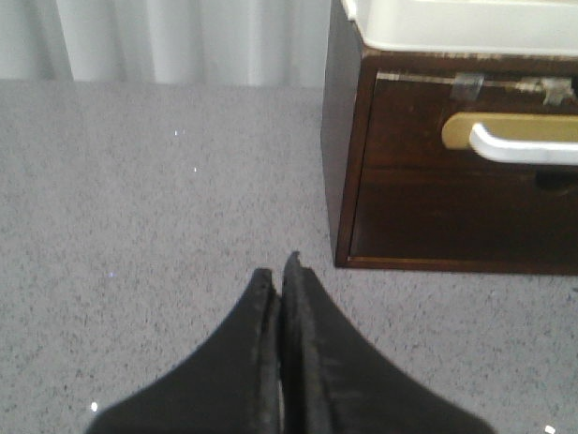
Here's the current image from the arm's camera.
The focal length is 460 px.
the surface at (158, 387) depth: 6.5 centimetres.
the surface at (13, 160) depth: 58.5 centimetres.
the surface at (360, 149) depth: 36.3 centimetres.
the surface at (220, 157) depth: 60.1 centimetres.
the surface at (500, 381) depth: 35.6 centimetres.
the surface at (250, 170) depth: 58.0 centimetres.
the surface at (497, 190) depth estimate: 38.1 centimetres.
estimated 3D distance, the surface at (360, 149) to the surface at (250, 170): 24.1 centimetres.
